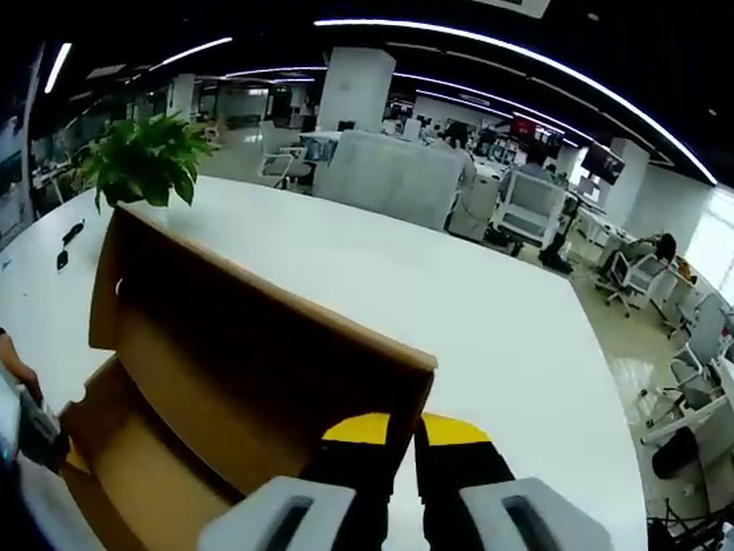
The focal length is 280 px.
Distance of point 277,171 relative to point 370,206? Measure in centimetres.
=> 234.8 centimeters
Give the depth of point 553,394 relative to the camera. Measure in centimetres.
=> 36.3 centimeters
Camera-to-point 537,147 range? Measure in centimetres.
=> 239.8 centimeters
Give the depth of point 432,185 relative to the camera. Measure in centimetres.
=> 89.3 centimeters
